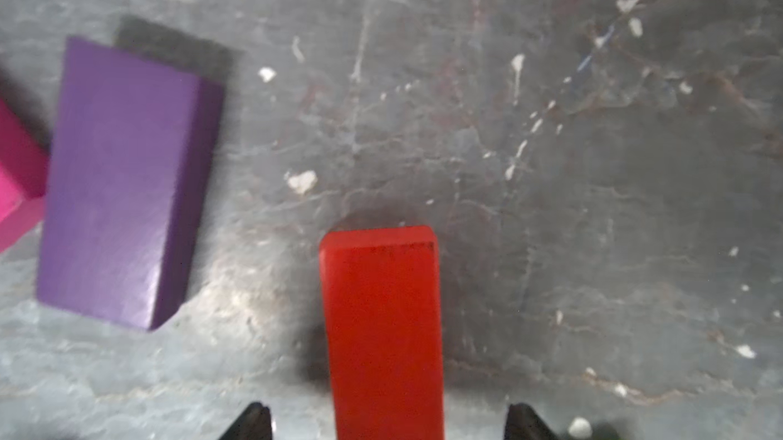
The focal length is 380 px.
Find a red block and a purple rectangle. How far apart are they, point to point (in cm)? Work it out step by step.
Red block: pixel (382, 264), depth ≈ 8.8 cm
Purple rectangle: pixel (137, 111), depth ≈ 8.6 cm
Difference in the image plane ≈ 6.5 cm
Depth difference = 8.8 − 8.6 = 0.2 cm
Distance = √(difference in the image plane² + depth difference²) = √(6.5² + 0.2²) = 6.5 cm
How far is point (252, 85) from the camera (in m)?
0.10
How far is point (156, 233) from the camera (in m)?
0.09
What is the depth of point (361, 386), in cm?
9.3
